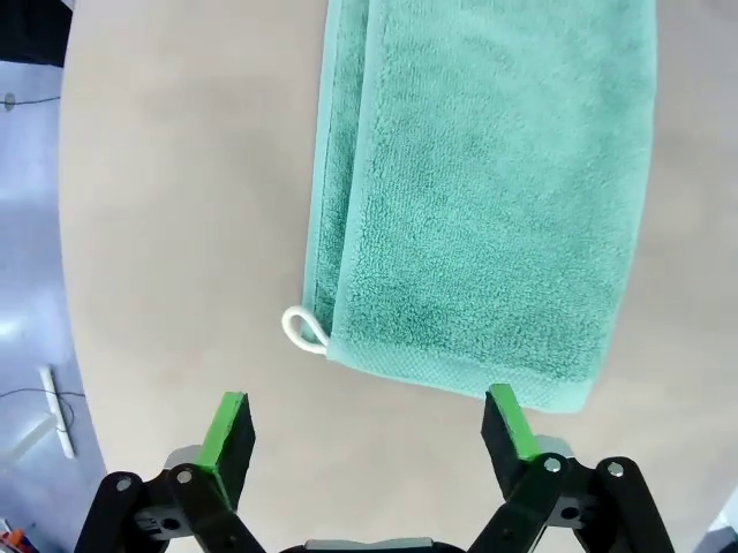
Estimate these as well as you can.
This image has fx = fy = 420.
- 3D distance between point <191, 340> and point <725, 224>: 0.353 m
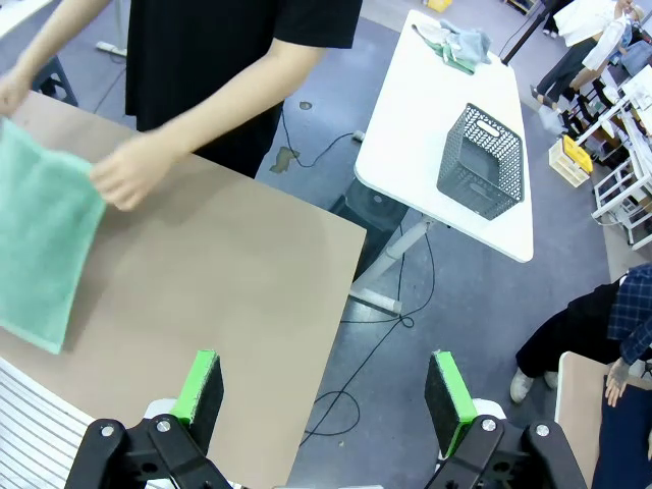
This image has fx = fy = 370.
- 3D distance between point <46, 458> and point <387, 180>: 1.074 m
